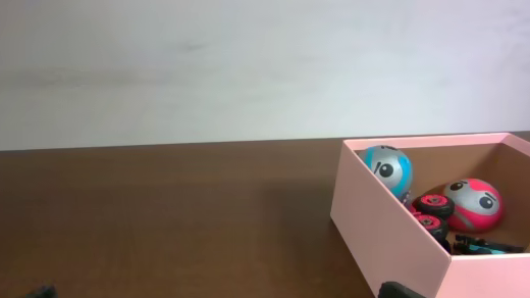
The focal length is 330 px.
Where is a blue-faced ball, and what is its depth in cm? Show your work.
Location: (387, 162)
Edges: (373, 147), (410, 186)
Size in the image = sqrt((410 - 373)^2 + (186 - 147)^2) = 54 px
Real size ≈ 5.2 cm
Depth = focal length * real size / size in the image = 330 * 5.2 / 54 = 31.8 cm
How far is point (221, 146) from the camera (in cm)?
61.4
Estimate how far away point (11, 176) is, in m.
0.54
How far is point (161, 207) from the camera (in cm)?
44.4
